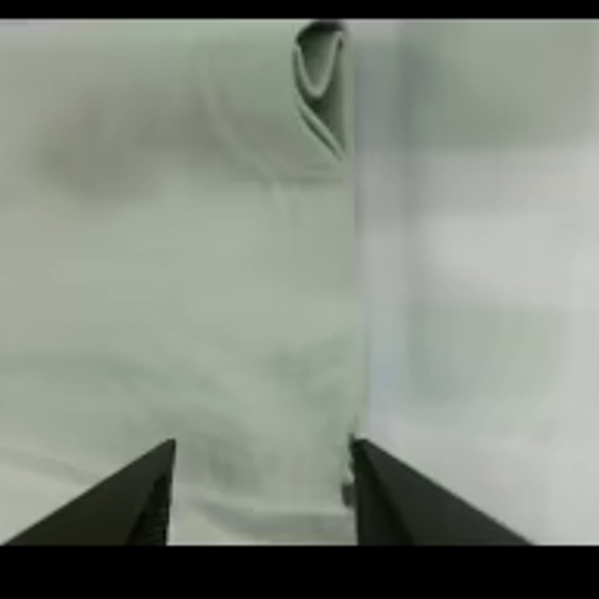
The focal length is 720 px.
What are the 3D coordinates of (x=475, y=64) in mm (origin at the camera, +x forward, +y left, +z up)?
(176, -42, 56)

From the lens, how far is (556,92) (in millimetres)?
173

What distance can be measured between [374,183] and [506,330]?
0.05m

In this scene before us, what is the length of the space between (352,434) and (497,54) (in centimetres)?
12.1

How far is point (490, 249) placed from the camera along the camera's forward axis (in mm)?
191

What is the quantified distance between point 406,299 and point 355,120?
0.05m

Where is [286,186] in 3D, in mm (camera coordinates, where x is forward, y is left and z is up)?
(205, 4, 32)

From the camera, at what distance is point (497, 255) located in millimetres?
192

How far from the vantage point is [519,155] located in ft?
0.59

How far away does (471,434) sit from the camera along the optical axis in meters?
0.22

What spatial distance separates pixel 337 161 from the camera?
196mm

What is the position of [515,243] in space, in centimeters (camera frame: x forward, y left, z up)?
(19.0, -5.6, 1.5)

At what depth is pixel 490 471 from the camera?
0.723 feet

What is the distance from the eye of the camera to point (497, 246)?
0.19 m

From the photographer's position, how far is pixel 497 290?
0.20 metres

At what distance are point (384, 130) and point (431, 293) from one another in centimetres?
4.6

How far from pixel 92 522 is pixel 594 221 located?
136 mm

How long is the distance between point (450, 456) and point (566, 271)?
0.226ft
